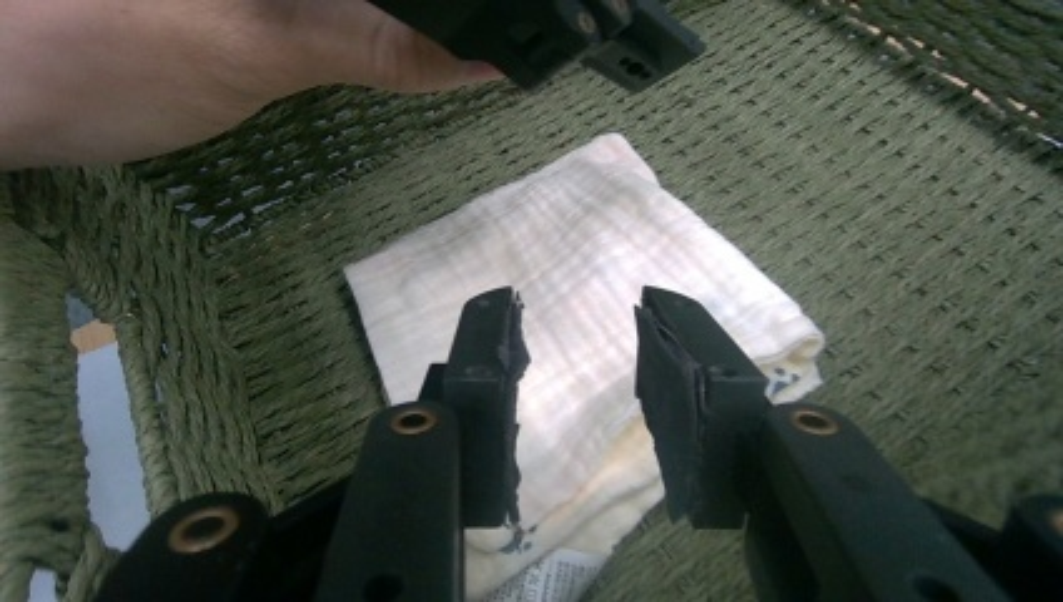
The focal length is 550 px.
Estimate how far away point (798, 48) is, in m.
0.30
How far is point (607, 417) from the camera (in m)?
0.17
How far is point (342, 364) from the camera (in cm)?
22.7
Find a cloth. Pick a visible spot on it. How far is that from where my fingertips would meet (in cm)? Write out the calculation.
Where the fingertips would meet: at (573, 342), depth ≈ 11.2 cm
Cloth: at (577, 302), depth ≈ 19.9 cm
Forward = object depth - fingertip depth = 19.9 - 11.2 = 8.7 cm
Right of the fingertips ≈ 0.9 cm
Down from the fingertips ≈ -0.8 cm
Distance = sqrt(forward^2 + right^2 + down^2) = sqrt(8.7^2 + 0.9^2 + (-0.8)^2) = 8.8 cm
